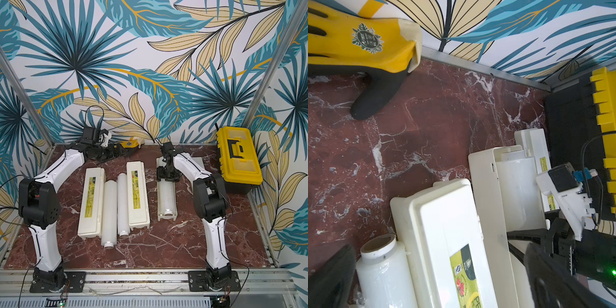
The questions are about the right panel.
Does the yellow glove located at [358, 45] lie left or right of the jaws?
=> I'd say left.
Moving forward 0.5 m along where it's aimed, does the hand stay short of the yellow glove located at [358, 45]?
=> no
